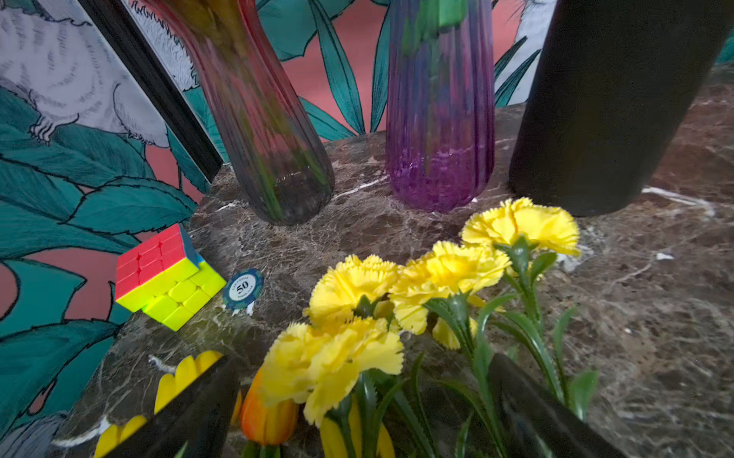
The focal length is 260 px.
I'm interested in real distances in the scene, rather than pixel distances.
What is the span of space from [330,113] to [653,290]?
39.9 centimetres

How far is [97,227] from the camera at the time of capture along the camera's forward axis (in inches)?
11.11

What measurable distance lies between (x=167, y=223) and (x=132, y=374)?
21.7cm

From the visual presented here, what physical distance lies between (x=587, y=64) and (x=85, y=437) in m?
0.421

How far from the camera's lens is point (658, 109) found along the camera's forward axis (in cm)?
16.4

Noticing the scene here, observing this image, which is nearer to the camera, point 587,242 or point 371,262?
point 371,262

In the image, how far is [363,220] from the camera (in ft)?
0.900

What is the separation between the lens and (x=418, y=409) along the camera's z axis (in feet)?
0.456

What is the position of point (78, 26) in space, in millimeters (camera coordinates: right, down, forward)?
(-321, -209, 292)

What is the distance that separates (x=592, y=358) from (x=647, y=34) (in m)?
0.177

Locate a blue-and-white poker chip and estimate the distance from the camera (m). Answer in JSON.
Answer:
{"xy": [242, 287], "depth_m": 0.244}

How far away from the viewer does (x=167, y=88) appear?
367 millimetres

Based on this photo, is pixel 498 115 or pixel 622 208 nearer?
pixel 622 208

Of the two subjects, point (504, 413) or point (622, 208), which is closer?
point (504, 413)

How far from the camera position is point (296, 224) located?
0.953ft

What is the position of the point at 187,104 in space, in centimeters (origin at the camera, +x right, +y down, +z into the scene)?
(-26.4, -16.8, 39.3)

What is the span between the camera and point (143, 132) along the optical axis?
351 millimetres

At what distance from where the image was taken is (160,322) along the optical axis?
218 mm
